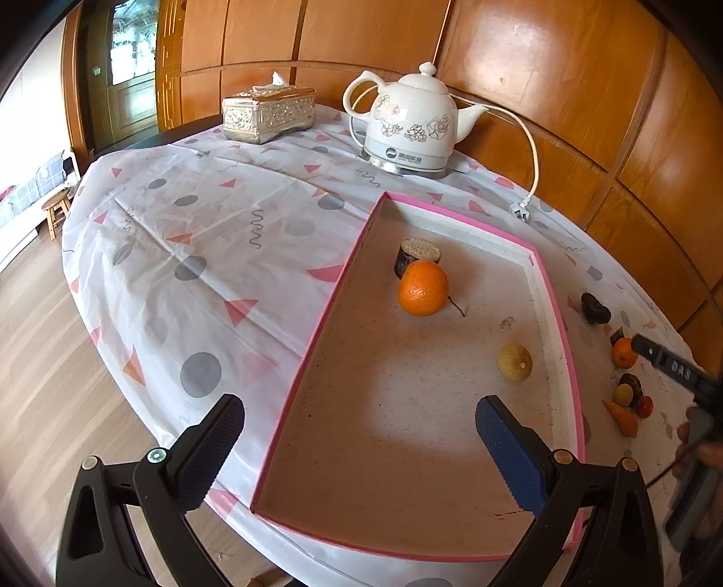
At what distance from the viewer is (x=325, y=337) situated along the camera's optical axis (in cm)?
18.3

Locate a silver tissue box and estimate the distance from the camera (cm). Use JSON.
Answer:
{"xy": [267, 113], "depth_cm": 38.8}

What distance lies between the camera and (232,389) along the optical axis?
0.503ft

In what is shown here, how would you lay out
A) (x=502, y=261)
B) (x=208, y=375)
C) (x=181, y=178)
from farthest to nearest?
(x=181, y=178)
(x=502, y=261)
(x=208, y=375)

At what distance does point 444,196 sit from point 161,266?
1.177 feet

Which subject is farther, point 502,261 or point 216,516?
point 502,261

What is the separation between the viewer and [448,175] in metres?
0.432

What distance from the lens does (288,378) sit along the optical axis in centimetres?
16.4

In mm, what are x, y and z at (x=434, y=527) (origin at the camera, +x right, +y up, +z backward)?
(42, -118, -116)

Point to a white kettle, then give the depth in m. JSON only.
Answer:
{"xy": [407, 130], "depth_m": 0.339}

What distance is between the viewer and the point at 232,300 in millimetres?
192

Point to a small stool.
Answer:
(55,201)

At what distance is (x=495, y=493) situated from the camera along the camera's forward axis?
131 millimetres

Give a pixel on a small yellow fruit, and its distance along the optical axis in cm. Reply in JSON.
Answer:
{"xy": [514, 362], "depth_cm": 17.3}

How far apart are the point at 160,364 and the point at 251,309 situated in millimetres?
80

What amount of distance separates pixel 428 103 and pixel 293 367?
398 mm

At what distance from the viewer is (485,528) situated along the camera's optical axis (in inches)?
4.56

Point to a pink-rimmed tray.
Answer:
(334,289)

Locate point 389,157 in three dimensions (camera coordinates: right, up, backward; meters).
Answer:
(0.047, 0.247, -0.384)

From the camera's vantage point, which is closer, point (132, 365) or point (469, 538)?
point (469, 538)

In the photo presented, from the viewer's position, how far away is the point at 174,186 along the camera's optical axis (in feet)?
0.979

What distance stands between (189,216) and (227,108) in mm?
328
